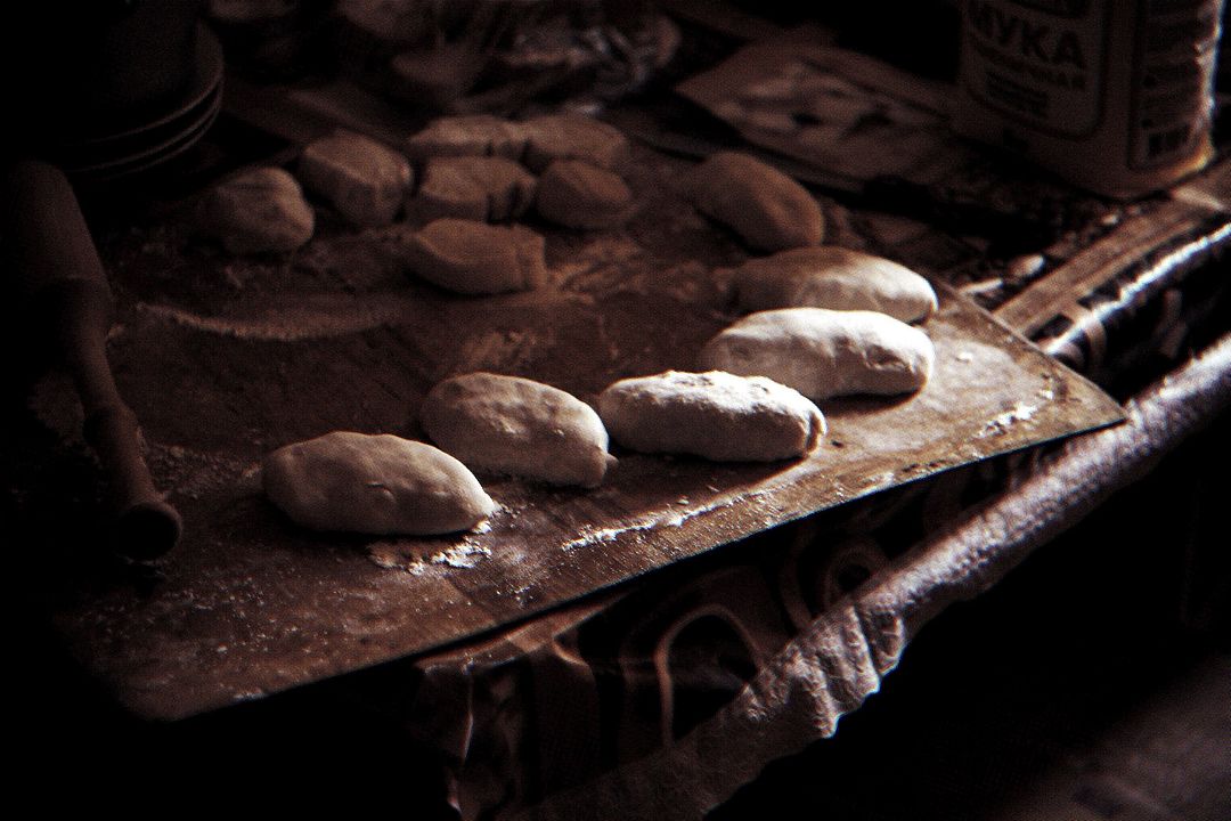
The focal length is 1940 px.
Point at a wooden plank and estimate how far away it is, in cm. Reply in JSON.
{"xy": [374, 376], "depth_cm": 91.4}
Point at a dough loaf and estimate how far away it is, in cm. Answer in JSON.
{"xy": [824, 352], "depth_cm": 89.1}
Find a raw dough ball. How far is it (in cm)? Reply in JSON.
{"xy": [374, 485], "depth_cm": 80.4}
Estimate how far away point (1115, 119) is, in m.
1.049
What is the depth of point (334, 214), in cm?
103.9
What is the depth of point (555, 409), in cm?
85.0
